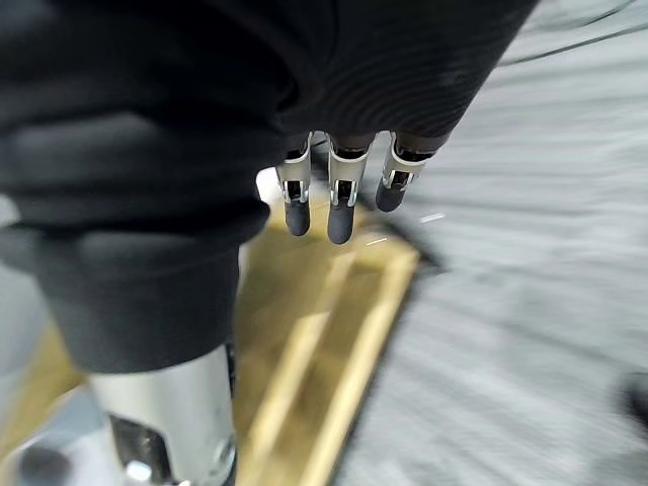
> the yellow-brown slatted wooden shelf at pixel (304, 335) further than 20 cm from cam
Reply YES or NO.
YES
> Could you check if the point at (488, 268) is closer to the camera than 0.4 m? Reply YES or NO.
NO
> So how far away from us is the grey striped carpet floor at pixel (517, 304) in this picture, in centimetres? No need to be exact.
Close to 53 cm.
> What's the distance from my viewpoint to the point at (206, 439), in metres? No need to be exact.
Looks like 0.06 m.
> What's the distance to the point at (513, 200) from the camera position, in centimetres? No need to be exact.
Roughly 59 cm.
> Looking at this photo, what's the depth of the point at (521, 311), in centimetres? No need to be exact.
It's about 52 cm away.
